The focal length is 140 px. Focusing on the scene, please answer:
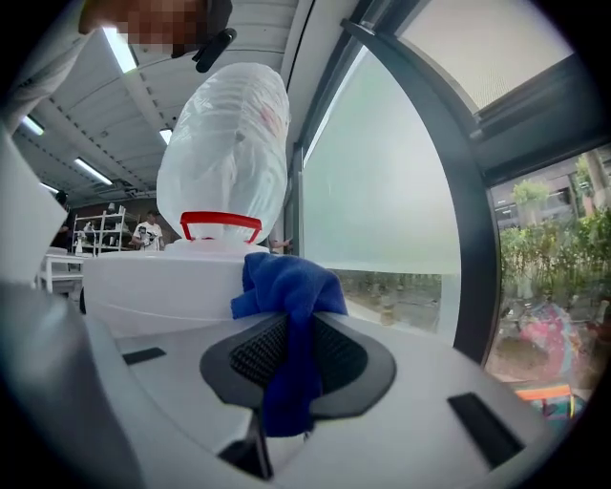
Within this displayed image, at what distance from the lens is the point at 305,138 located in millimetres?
1811

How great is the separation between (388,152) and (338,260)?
2.350ft

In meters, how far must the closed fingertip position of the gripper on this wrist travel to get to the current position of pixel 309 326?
0.02

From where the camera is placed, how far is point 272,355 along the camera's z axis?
7.8 centimetres

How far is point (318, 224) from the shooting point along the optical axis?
1.38 meters

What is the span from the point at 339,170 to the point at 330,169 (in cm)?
15.0

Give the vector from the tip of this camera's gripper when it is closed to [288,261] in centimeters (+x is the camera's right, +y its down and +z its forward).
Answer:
(-0.6, -3.8, 0.8)

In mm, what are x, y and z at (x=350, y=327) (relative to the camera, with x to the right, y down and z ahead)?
(27, 48, 74)

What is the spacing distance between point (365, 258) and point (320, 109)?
1.70m

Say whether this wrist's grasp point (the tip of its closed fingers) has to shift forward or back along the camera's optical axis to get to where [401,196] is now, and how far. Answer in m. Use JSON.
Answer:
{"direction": "forward", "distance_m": 0.385}

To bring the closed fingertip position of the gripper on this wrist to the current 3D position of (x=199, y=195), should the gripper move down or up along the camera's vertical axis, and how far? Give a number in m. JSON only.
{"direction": "up", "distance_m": 0.114}

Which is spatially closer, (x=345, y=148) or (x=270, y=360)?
(x=270, y=360)

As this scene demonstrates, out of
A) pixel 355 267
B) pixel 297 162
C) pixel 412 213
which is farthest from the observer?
pixel 297 162

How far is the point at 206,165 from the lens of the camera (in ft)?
0.49

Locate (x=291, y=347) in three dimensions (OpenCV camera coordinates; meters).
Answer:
(-0.010, 0.079, 0.095)

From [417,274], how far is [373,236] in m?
0.28

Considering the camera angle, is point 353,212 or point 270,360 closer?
point 270,360

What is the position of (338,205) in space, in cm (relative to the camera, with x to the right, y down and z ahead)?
(24.1, -26.4, 99.1)

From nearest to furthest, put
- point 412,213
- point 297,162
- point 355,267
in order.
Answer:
point 412,213 → point 355,267 → point 297,162

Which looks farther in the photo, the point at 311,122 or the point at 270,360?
the point at 311,122

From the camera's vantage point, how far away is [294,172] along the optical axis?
6.559ft

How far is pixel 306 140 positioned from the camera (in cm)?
179.6

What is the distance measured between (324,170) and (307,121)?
1.03m

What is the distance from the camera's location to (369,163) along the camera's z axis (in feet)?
2.14

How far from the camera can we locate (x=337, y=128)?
928 mm

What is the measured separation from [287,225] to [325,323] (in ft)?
8.66

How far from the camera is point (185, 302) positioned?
0.370 feet
